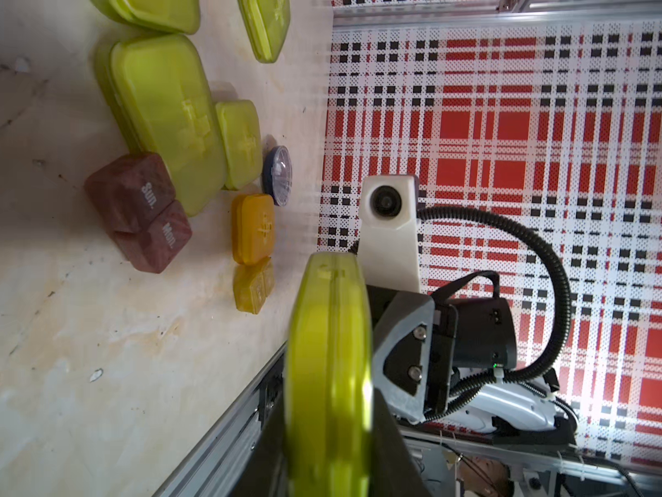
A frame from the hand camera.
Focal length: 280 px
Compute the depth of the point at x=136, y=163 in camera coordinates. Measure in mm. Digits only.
144
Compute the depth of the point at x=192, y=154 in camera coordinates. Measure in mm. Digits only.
183
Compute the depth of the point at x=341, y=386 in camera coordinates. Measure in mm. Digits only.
64
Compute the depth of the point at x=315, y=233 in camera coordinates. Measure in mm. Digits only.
713
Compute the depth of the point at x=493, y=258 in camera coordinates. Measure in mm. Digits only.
735
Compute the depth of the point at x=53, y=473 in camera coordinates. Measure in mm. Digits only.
136
